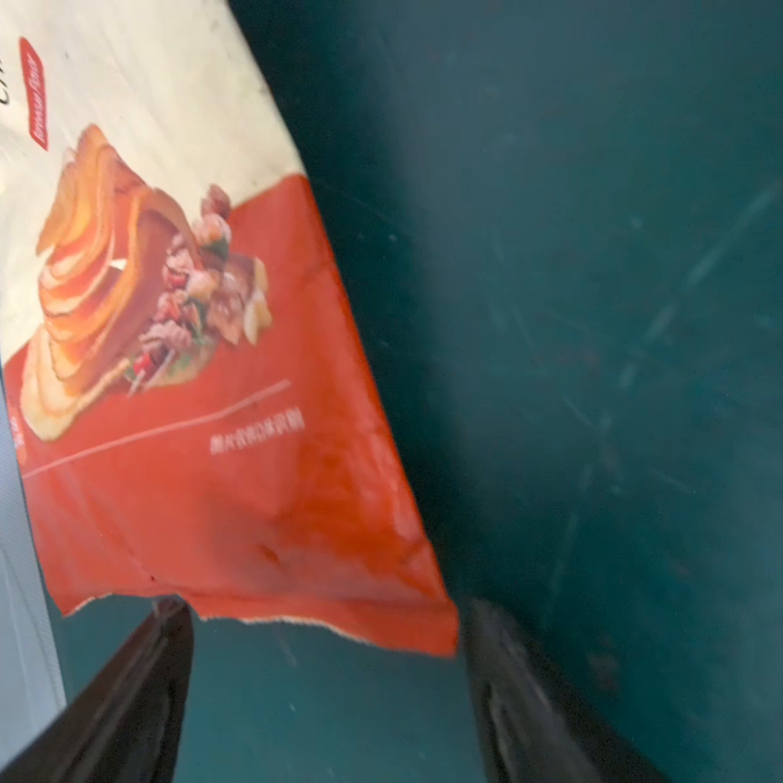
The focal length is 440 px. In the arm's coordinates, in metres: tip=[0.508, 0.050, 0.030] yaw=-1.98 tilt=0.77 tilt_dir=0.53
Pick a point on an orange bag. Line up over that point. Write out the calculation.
Orange bag: pixel (212, 466)
Going straight down, the gripper lands at: (343, 617)
Offset right in the picture ≈ -0.032 m
Offset up in the picture ≈ 0.030 m
Picture right, in the arm's axes = (cos(yaw), sin(yaw)) = (cos(-1.98), sin(-1.98)) = (-0.398, -0.917)
Picture up, in the arm's axes = (-sin(yaw), cos(yaw)) = (0.917, -0.398)
Move = offset right * picture right + offset up * picture up = -0.032 * (-0.398, -0.917) + 0.030 * (0.917, -0.398) = (0.040, 0.017) m
Target = tip + move = (0.508, 0.050) + (0.040, 0.017) = (0.548, 0.067) m
Length of the move = sqrt(0.040^2 + 0.017^2) = 0.043 m
Already lined up (within 0.02 m)? 0.043 >= 0.02, so no
